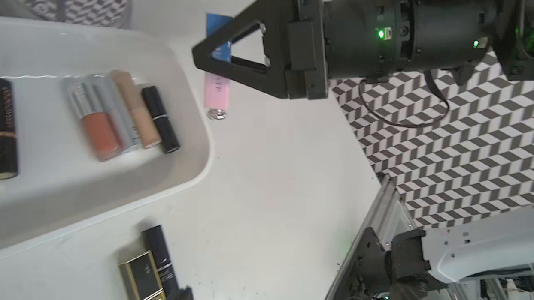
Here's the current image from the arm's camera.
Based on this wrist cam shot, is the lipstick at (216, 88) left of where the TCP is now? Return a boolean.
True
How far does the hand have to reach forward to get level with the lipstick at (216, 88) in m?
0.190 meters.
